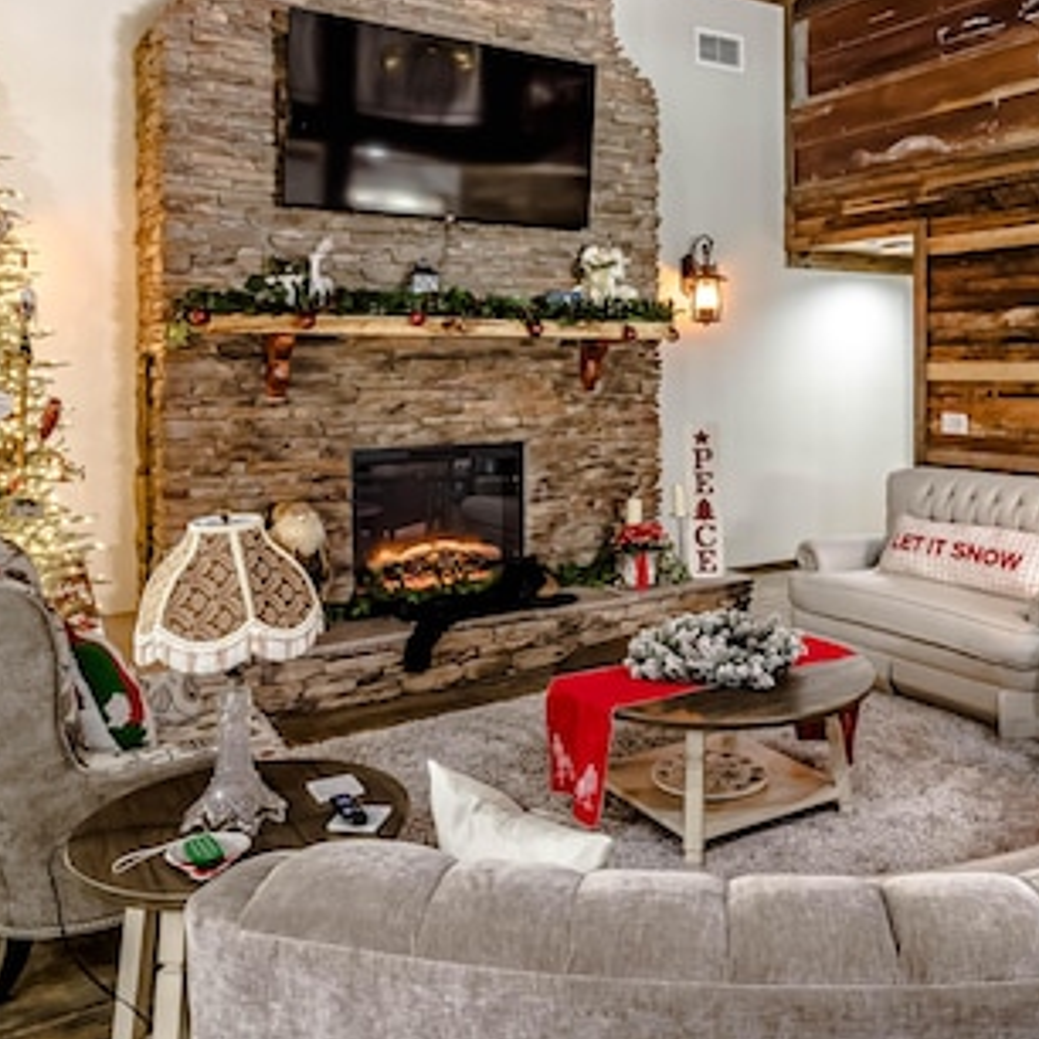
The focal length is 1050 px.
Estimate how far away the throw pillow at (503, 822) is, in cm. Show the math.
Endpoints: (427, 783), (607, 862)
Physical span: about 27.8 cm
Apparent span = sqrt((607 - 427)^2 + (862 - 783)^2) = 197 px
Distance = focal length * physical span / apparent span = 1050 * 27.8 / 197 = 148.2 cm
